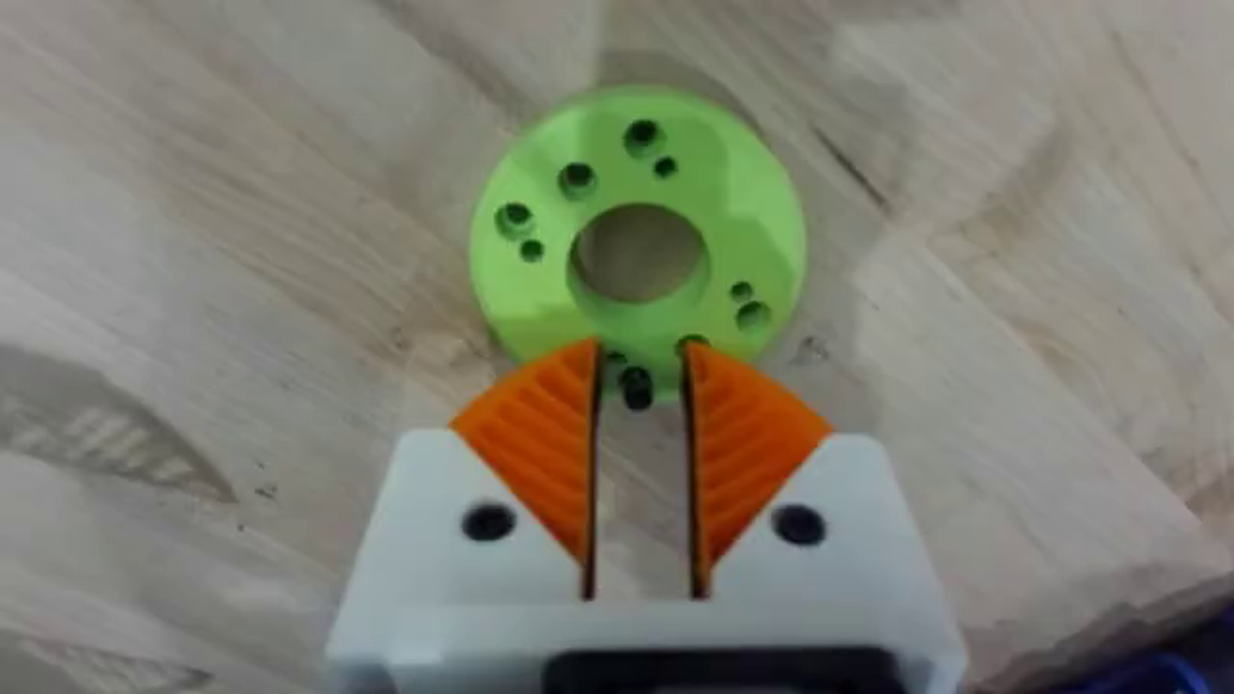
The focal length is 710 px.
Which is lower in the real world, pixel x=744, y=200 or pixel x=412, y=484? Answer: pixel x=744, y=200
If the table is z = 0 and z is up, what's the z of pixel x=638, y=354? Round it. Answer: about 2 cm
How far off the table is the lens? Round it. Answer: about 19 cm
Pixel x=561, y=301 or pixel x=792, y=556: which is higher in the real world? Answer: pixel x=792, y=556
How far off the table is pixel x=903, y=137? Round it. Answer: about 0 cm
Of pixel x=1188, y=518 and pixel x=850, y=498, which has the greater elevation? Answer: pixel x=850, y=498
